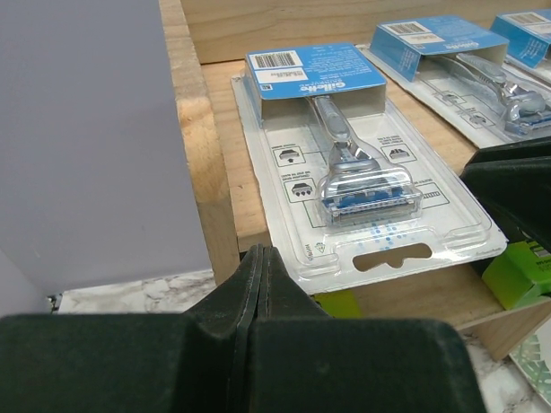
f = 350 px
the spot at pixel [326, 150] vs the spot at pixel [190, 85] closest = the spot at pixel [190, 85]
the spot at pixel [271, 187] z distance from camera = 18.2 cm
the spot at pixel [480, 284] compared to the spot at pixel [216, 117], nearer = the spot at pixel [216, 117]
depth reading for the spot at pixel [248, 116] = 22.7 cm
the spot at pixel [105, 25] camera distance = 36.4 cm
